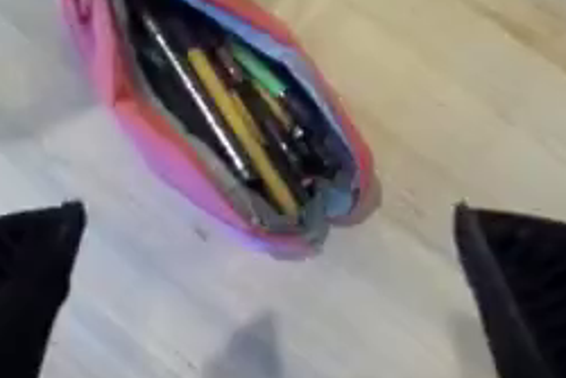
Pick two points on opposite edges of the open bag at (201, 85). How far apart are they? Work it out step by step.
Actual span ≈ 9.7 cm
Endpoints: (133, 139), (281, 23)
Span in the image = √((281 - 133)² + (139 - 23)²) = 188 px
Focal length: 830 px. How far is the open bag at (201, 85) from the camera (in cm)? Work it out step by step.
Depth = focal length × actual span / span in the image = 830 × 9.7 / 188 = 42.8 cm
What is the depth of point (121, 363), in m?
0.478
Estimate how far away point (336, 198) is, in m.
0.447
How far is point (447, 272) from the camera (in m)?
0.477
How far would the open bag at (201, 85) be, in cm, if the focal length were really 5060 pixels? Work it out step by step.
Depth = focal length × actual span / span in the image = 5060 × 9.7 / 188 = 261.1 cm
